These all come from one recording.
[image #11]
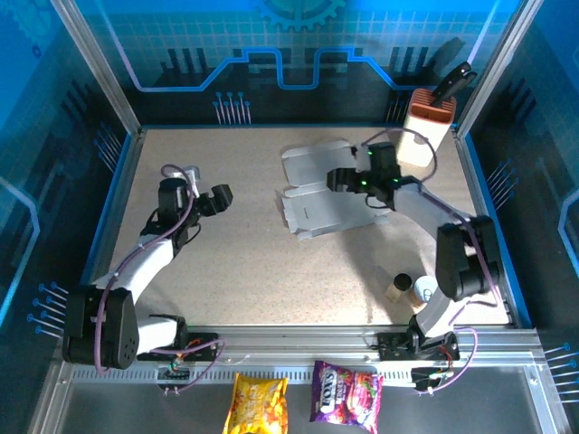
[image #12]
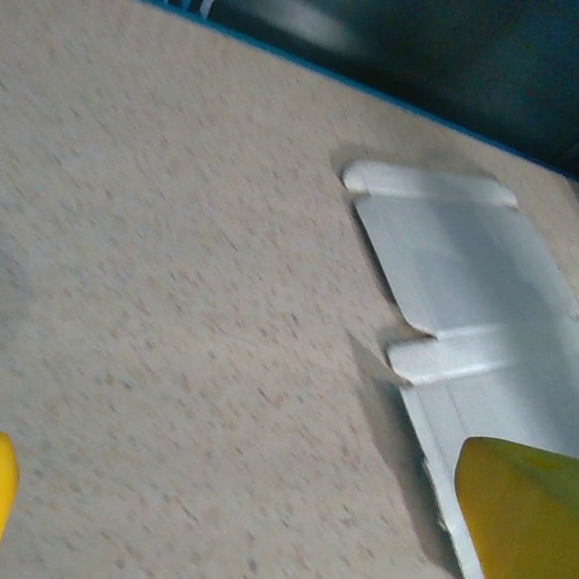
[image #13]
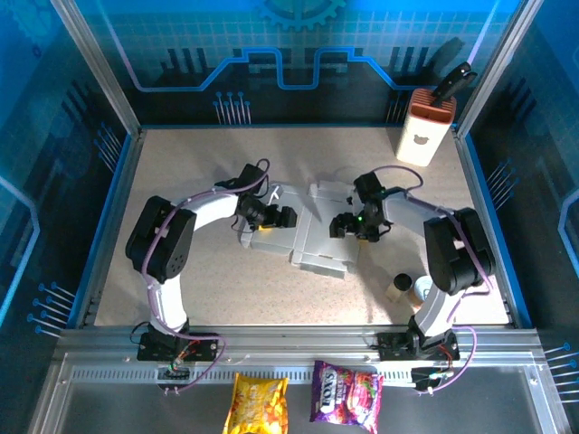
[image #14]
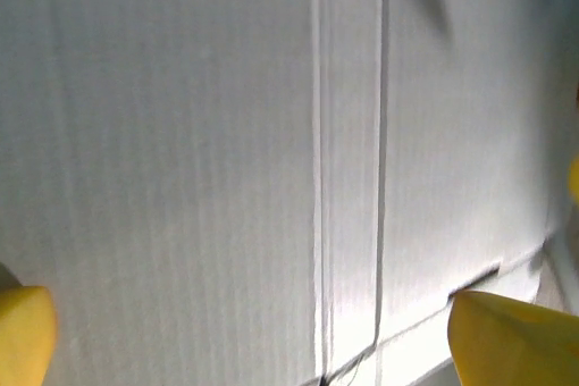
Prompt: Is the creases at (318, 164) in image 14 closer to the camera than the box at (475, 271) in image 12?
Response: yes

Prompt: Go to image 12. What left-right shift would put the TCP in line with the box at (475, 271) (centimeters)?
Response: right: 21.3

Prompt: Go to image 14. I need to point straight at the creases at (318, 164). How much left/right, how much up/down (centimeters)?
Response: right: 2.1 / up: 0.8

